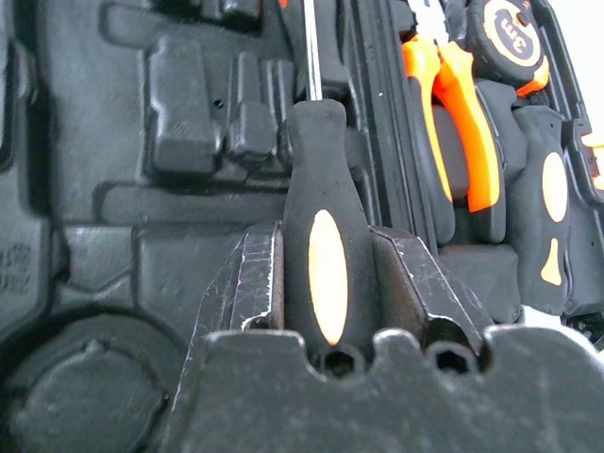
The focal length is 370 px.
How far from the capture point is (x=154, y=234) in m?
0.110

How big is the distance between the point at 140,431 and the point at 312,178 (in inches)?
3.23

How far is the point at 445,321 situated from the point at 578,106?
8.03 inches

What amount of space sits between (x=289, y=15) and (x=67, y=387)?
15.0 centimetres

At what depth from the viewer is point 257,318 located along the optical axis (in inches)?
2.40

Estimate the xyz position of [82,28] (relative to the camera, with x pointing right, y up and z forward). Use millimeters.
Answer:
(-73, 67, 125)

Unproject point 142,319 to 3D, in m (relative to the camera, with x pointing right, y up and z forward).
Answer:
(-0.044, -0.027, 0.105)

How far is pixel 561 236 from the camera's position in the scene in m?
0.168

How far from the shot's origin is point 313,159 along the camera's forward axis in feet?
0.358

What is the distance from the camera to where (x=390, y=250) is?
0.087 metres

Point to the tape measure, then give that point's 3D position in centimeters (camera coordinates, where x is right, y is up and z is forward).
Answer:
(510,38), at (11.1, 9.7, 19.1)

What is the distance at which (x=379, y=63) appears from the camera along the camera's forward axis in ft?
0.496

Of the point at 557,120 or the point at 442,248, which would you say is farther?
the point at 557,120

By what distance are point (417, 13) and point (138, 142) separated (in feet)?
0.457

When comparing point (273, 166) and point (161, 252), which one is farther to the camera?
point (273, 166)

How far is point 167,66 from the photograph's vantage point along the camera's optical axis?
12.0cm

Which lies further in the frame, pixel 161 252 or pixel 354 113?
pixel 354 113

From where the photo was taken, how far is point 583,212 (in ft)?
0.613
